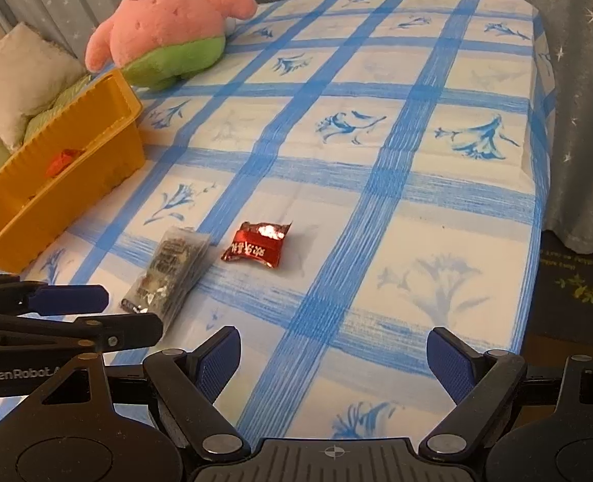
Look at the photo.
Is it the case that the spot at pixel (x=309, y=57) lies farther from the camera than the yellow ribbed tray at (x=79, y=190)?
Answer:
Yes
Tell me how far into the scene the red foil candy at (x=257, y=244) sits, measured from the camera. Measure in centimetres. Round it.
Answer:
25 cm
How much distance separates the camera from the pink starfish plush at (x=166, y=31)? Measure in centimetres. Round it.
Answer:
41 cm
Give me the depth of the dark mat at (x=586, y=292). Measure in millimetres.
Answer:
819 mm
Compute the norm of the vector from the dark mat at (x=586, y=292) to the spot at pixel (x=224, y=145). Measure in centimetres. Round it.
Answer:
100 cm
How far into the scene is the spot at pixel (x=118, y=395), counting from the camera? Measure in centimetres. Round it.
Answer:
8 cm
